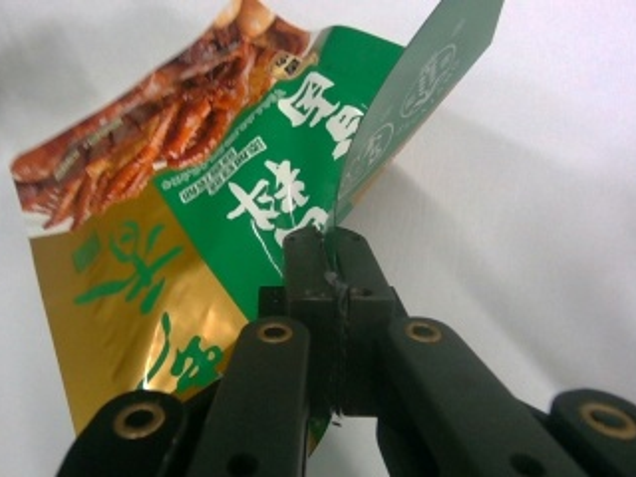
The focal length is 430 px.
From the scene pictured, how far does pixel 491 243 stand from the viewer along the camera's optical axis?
0.535 feet

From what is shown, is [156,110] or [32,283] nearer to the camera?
[32,283]

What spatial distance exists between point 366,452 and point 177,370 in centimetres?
6.8

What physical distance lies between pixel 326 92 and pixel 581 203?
0.362ft

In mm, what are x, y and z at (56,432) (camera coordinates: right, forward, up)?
(-93, 145, -69)

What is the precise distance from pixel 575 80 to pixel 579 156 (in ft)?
0.14

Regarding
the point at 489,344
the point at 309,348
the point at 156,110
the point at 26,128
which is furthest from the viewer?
the point at 26,128

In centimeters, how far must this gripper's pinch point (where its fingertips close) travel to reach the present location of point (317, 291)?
2.8

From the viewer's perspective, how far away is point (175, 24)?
257 millimetres

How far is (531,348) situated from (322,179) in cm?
9.5

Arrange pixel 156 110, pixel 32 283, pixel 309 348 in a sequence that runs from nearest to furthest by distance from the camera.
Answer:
pixel 309 348 < pixel 32 283 < pixel 156 110

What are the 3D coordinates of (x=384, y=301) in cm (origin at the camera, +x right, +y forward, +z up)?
(1.2, 8.2, -1.2)

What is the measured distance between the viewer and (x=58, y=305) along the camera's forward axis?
0.17 m

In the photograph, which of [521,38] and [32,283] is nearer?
[32,283]

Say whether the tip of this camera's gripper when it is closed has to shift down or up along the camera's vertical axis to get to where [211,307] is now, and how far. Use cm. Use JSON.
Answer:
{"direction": "down", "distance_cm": 1.9}

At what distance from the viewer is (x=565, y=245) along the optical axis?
16.0cm

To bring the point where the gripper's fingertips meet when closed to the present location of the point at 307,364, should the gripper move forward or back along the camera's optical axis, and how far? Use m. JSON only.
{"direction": "back", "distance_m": 0.046}

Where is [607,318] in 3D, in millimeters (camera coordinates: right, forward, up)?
(92, 145, -26)

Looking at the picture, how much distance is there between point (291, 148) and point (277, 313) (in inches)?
4.35

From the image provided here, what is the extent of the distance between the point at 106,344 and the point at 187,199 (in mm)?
65

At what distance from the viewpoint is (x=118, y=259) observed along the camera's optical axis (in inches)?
6.63

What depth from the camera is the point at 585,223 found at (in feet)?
0.53

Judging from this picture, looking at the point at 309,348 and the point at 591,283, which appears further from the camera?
the point at 591,283

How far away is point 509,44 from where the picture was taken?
0.21 meters

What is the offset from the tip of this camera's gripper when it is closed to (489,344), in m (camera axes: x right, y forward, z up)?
(0.056, 0.033, -0.028)

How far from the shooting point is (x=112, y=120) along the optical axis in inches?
8.01

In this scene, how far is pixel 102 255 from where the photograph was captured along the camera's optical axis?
0.560ft
